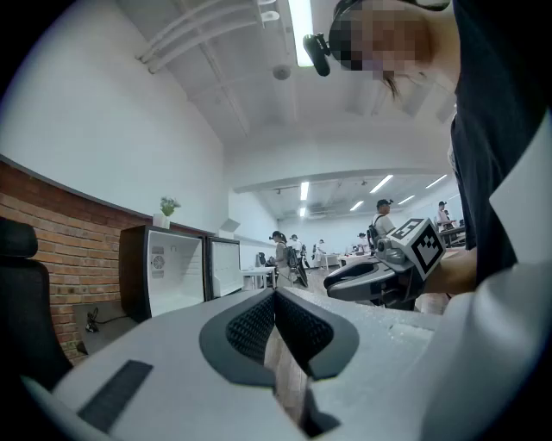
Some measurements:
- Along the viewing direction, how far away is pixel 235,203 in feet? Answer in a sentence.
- From where the picture was taken, pixel 235,203 is about 6.6 ft away.
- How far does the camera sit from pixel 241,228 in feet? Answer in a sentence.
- Pixel 241,228 lies at roughly 8.8 ft from the camera.
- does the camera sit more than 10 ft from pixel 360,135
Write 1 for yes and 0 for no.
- 0
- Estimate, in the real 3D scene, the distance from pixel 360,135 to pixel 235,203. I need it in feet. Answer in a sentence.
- Measured point to point, pixel 360,135 and pixel 235,203 are 7.9 ft apart.
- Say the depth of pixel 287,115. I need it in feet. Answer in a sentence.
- Pixel 287,115 has a depth from the camera of 6.1 ft.
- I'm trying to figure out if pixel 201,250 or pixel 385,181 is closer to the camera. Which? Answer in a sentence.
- Comparing how far pixel 201,250 and pixel 385,181 are from the camera, the nearer is pixel 201,250.
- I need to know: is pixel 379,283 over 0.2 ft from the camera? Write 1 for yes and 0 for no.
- 1
